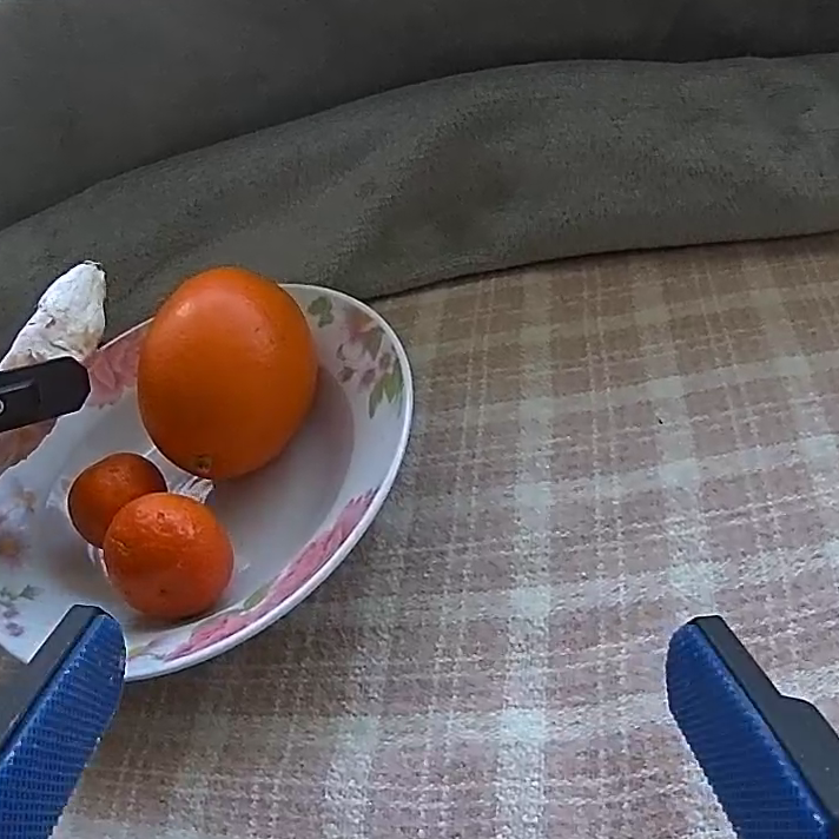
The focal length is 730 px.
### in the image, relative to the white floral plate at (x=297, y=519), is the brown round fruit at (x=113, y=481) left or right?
left

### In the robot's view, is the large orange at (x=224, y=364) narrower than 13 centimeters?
yes

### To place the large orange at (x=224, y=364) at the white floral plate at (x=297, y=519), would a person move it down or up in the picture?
down

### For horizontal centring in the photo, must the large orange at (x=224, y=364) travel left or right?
right

